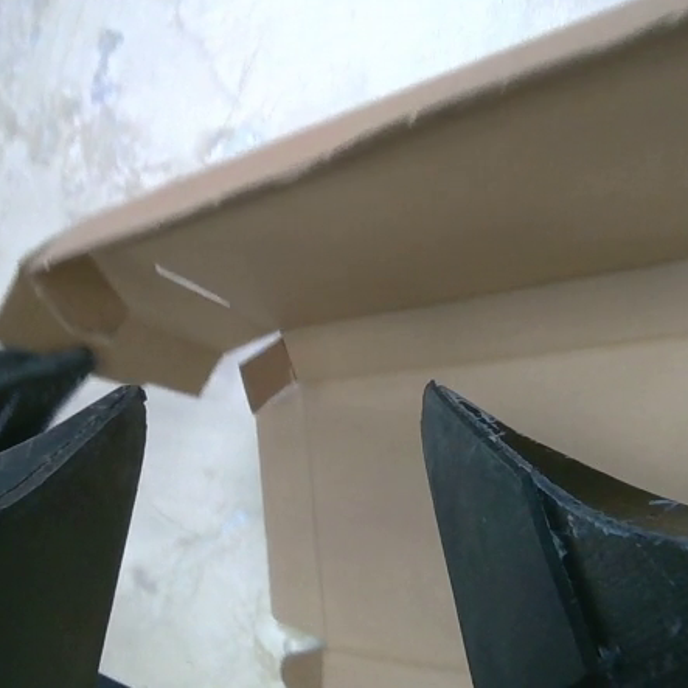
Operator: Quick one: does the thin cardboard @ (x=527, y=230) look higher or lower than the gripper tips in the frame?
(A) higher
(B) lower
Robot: (A) higher
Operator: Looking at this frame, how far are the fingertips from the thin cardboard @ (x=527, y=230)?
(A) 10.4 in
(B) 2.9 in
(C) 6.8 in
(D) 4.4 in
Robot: (D) 4.4 in
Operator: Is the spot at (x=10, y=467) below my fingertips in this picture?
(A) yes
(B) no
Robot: (A) yes
